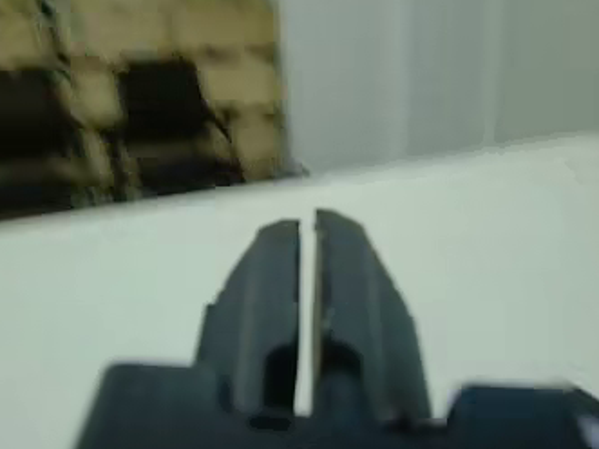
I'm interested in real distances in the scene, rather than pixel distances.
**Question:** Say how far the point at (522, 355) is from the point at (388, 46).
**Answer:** Roughly 243 cm

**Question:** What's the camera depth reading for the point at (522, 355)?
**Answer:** Roughly 27 cm

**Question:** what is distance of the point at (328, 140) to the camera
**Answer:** Roughly 261 cm

